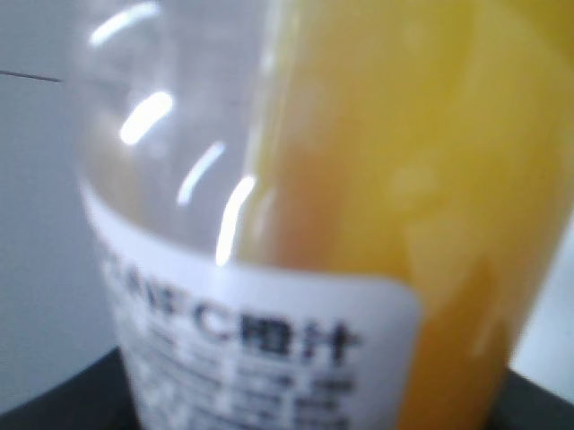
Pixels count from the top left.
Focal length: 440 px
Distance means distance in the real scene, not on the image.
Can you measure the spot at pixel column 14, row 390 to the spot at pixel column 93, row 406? 39.8 centimeters
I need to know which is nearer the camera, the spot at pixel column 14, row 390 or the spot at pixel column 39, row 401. the spot at pixel column 39, row 401
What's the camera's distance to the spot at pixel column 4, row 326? 38.9 centimeters
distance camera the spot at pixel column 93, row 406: 6.6 centimeters
